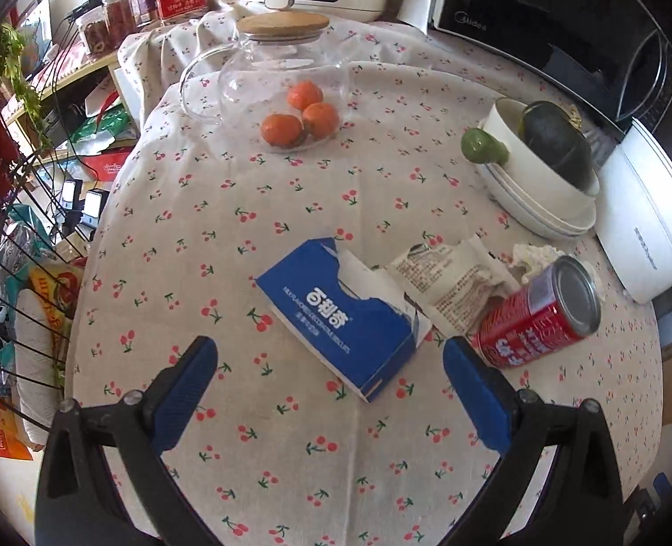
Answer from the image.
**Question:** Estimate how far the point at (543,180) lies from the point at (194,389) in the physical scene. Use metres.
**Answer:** about 0.276 m

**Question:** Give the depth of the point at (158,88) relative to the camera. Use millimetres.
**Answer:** about 294 mm

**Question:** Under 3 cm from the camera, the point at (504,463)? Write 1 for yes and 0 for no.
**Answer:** 0

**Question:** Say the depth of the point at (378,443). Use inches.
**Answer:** about 5.7 in

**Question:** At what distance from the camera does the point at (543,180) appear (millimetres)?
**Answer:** about 174 mm

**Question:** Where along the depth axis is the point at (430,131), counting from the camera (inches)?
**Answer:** about 11.1 in

